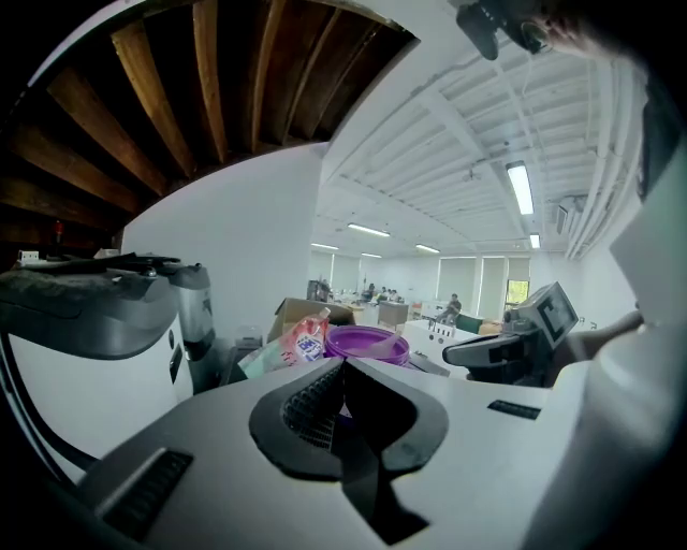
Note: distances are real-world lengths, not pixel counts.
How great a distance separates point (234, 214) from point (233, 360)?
47.64 inches

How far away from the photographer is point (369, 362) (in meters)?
0.099

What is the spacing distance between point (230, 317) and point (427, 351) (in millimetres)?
3131

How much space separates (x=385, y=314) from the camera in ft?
15.102

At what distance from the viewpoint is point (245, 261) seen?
124.1 centimetres

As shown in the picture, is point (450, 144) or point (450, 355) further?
point (450, 144)

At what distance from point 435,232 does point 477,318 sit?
8.895 ft

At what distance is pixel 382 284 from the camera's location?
5593mm

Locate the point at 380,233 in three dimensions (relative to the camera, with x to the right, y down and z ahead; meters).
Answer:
(1.021, -1.158, 4.162)

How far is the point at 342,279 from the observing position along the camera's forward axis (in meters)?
5.269

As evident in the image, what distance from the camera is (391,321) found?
436.4 cm

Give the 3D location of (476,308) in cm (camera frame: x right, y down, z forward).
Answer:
(412.1, 97.3, 412.2)

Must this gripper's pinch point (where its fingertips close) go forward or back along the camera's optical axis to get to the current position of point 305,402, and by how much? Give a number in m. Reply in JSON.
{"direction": "back", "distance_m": 0.043}

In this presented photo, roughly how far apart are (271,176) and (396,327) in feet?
14.030

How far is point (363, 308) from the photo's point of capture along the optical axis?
17.198 ft

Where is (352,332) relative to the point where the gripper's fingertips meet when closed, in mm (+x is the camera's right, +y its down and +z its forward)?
(18, 81, 272)

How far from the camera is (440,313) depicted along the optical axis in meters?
4.817

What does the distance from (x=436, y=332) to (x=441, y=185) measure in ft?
8.116

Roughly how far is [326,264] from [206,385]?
15.268ft

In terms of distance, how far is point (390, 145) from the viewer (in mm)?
1473

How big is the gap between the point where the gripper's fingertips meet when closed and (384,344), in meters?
0.221

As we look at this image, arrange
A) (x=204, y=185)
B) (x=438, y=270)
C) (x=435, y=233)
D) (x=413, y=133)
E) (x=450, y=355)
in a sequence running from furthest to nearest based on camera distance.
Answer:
(x=438, y=270) > (x=435, y=233) > (x=413, y=133) > (x=204, y=185) > (x=450, y=355)

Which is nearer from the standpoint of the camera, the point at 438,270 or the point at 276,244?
the point at 276,244

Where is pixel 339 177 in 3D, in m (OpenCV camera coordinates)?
(-0.032, -1.439, 2.132)

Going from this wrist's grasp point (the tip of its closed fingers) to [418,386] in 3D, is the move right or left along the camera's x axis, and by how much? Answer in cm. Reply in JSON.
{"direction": "right", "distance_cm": 2.5}

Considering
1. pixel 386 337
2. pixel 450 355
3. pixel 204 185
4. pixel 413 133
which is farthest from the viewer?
pixel 413 133

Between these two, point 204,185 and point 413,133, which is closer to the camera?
point 204,185
